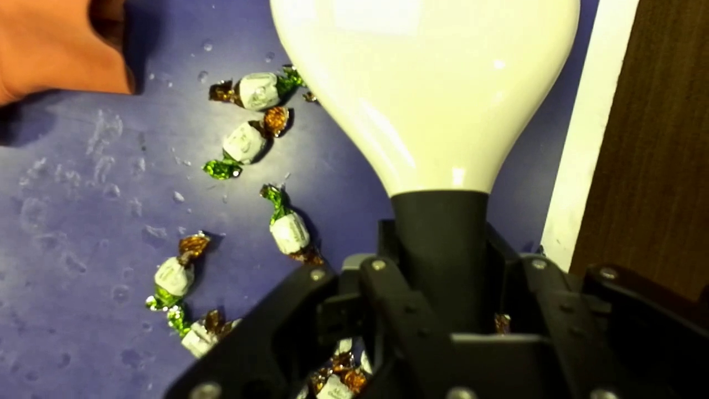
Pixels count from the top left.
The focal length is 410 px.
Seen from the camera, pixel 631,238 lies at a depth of 969 mm.
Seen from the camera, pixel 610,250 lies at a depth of 977 mm.
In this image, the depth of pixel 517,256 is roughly 132 mm.
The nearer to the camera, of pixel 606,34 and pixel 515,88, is pixel 515,88.
